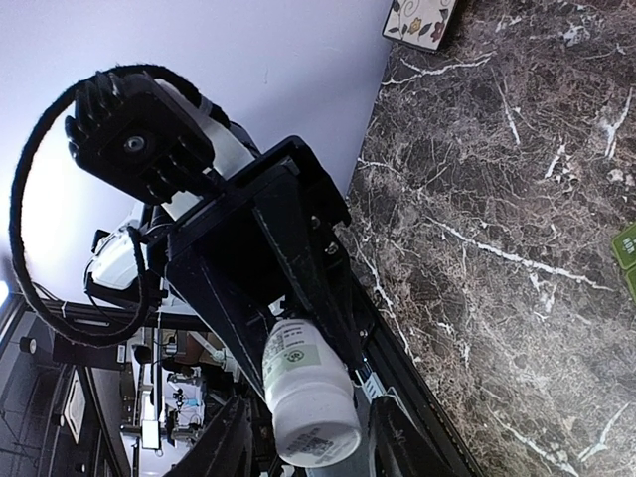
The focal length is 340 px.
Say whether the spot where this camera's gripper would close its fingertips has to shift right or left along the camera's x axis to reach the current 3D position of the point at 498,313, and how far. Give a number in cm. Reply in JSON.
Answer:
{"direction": "right", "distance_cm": 20.5}

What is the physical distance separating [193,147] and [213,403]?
13.095ft

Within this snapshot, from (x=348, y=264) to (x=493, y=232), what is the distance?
0.837 feet

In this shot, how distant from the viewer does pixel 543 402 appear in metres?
0.248

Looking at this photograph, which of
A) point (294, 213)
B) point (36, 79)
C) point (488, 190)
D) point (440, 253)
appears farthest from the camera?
point (36, 79)

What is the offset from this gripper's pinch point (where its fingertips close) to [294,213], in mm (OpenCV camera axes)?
(-6, -62, 41)

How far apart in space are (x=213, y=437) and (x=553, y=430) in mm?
327

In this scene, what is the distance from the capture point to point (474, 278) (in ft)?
1.200

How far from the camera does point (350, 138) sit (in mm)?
689

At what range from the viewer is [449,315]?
394 mm

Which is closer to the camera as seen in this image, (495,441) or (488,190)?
(495,441)

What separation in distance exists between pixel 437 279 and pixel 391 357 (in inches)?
5.98

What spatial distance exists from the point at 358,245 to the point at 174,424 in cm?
337.9

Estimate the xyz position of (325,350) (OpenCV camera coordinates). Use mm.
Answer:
(6, 37, 109)

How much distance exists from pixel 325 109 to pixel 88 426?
17.625 feet

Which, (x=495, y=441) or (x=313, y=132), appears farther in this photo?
(x=313, y=132)

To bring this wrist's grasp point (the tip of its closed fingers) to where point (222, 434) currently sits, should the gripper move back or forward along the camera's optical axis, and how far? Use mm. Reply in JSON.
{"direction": "back", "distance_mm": 23}

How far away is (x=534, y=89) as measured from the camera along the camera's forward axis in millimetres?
292

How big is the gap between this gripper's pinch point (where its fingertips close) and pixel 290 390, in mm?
9

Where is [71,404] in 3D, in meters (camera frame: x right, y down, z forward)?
(-3.247, 2.262, 3.495)

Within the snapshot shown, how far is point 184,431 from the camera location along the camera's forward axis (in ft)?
9.495

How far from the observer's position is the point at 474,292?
0.362 metres

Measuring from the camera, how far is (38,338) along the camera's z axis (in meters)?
3.088

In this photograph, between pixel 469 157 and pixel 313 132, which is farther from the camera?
pixel 313 132

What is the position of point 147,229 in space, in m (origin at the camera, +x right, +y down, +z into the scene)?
(-0.143, -0.009, 0.280)

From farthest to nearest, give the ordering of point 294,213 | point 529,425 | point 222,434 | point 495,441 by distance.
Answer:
point 495,441 → point 529,425 → point 294,213 → point 222,434

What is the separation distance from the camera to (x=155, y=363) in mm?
898
